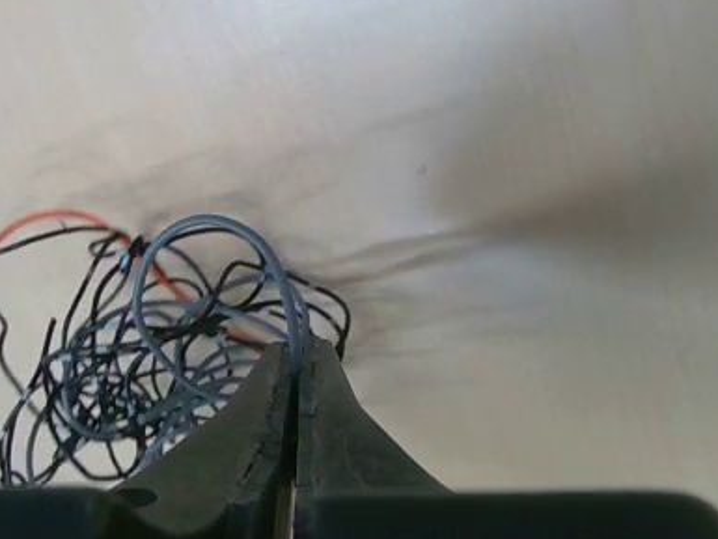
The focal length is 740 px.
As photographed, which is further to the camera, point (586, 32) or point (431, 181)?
point (431, 181)

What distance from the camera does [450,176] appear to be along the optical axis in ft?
0.510

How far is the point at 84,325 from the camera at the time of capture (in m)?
0.245

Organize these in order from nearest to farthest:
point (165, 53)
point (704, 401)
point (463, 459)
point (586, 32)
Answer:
point (586, 32) < point (704, 401) < point (165, 53) < point (463, 459)

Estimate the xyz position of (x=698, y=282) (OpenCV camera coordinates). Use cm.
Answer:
(6.4, 0.2, 14.2)

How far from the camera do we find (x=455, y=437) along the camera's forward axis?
0.193 m

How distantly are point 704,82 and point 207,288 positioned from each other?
13.6 centimetres

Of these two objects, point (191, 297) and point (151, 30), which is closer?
point (151, 30)

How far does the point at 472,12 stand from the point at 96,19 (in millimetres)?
98

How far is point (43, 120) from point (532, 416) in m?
0.156

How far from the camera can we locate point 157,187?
0.654 feet

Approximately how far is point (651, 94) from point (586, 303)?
4.6 cm

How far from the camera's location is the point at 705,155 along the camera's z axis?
5.12 inches

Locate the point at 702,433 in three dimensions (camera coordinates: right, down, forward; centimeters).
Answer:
(7.2, 3.5, 15.8)

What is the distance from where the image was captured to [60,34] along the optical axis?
18.8 centimetres

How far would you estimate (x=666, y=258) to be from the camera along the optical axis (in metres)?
0.143

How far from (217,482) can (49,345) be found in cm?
21.5

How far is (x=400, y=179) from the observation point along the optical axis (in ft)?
0.530

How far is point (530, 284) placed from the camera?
0.523ft

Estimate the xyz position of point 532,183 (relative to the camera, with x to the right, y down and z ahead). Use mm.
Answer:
(34, -17, 148)

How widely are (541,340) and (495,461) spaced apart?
0.138 ft

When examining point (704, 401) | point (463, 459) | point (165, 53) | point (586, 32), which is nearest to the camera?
point (586, 32)

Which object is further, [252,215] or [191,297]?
[191,297]
